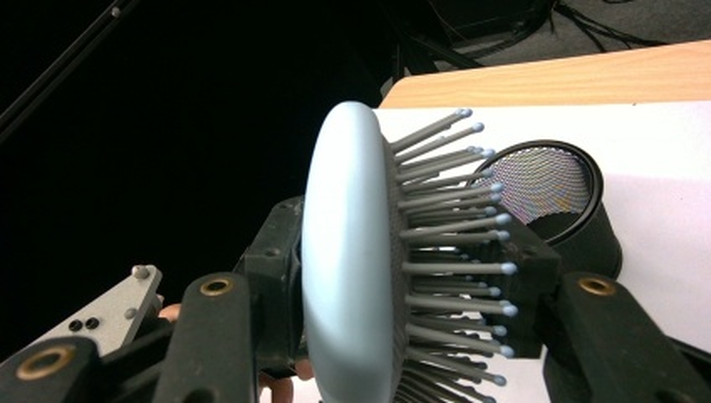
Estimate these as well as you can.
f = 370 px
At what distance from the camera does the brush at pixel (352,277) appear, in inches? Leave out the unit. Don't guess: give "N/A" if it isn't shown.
2.7
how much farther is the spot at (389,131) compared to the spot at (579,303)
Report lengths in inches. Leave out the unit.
19.5
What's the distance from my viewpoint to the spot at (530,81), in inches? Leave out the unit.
18.4
